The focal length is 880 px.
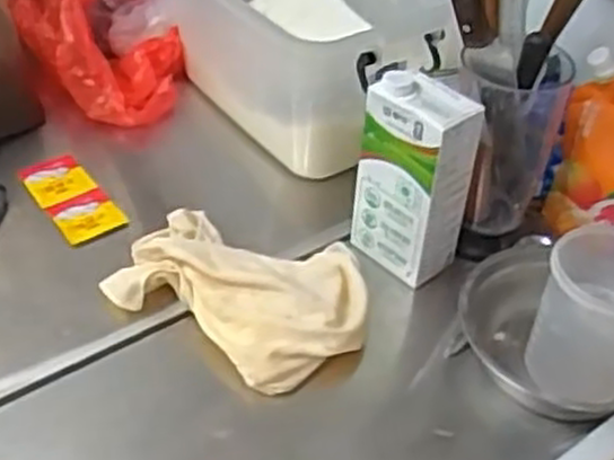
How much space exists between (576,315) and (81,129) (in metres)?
0.647

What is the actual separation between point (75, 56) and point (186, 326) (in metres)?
0.415

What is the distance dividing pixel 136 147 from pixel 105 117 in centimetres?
5.6

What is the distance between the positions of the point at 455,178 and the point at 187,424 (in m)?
0.326

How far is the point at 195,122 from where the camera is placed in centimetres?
108.0

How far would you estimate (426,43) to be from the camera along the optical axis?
90.7 cm

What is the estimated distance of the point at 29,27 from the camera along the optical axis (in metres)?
1.087

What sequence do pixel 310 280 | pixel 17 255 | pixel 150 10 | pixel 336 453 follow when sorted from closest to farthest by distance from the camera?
pixel 336 453 < pixel 310 280 < pixel 17 255 < pixel 150 10

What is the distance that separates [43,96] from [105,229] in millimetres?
250

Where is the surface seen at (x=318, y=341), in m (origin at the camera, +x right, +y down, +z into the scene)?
(0.010, 0.098, 0.783)

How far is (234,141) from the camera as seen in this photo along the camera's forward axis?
105.2 cm

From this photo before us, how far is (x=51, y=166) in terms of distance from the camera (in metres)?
1.002

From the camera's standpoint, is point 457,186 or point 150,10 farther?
point 150,10

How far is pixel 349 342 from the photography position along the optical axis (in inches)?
31.11

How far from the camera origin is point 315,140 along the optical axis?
3.169ft

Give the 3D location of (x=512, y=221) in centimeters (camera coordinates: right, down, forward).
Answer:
(22.1, -0.9, 94.3)

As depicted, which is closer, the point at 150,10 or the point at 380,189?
the point at 380,189

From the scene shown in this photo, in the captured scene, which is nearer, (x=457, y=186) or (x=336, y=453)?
(x=336, y=453)

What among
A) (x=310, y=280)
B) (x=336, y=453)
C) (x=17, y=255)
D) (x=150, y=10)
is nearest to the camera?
(x=336, y=453)

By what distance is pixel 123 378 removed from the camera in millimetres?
795

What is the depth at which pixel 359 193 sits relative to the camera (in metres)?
0.888

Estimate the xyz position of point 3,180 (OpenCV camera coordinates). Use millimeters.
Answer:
(-337, -55, 974)

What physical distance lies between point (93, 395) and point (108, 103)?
16.51 inches
